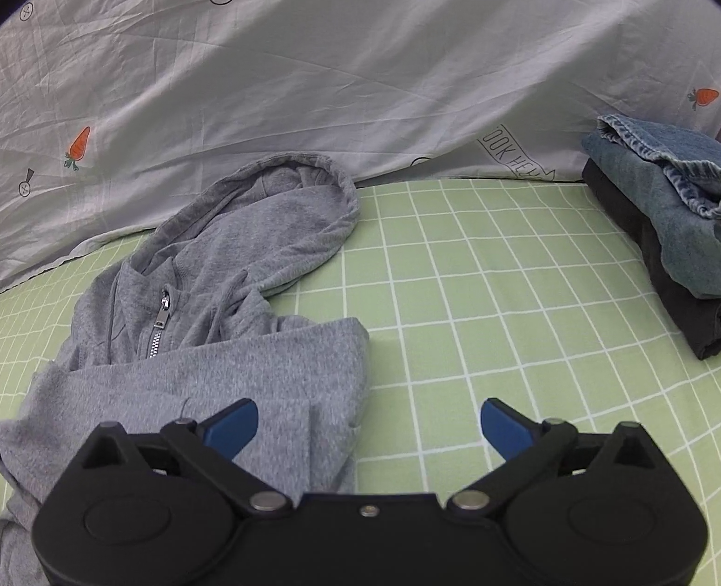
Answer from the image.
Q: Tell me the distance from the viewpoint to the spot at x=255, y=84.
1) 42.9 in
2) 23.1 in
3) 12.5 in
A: 3
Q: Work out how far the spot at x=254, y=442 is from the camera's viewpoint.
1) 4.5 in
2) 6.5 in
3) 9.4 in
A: 2
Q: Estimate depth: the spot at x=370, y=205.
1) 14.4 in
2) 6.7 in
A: 1
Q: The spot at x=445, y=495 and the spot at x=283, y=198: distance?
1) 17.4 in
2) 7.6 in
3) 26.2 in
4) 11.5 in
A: 4
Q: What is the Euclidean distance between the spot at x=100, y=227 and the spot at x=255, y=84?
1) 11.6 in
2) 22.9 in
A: 1
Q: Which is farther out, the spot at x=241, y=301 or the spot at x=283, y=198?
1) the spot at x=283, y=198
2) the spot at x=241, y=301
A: 1
